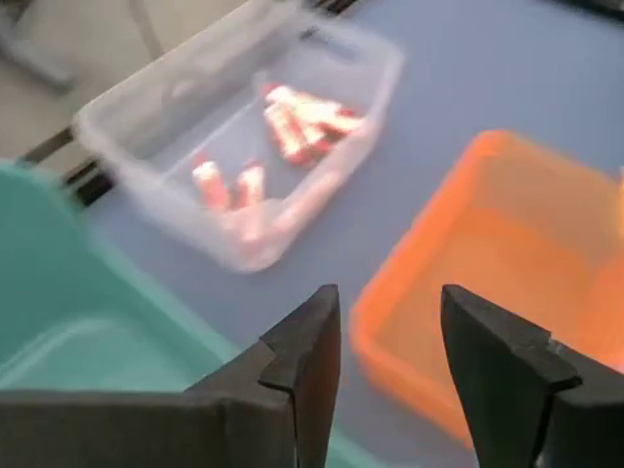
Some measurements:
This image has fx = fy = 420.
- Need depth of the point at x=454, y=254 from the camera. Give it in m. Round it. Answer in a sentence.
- It's roughly 0.30 m from the lens.
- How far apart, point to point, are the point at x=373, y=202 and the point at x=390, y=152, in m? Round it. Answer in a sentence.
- It's about 0.06 m.
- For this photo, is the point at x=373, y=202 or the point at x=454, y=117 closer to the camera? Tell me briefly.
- Going with the point at x=373, y=202.
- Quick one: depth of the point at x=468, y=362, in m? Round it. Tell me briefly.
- About 0.08 m from the camera.
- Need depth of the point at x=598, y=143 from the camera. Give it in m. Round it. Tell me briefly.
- Depth: 0.36 m.
